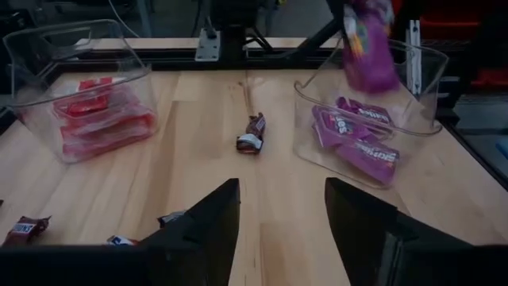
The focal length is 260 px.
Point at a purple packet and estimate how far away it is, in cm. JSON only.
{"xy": [373, 157], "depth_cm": 35.8}
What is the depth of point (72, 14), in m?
2.760
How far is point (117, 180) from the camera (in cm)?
33.5
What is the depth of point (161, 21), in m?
2.888
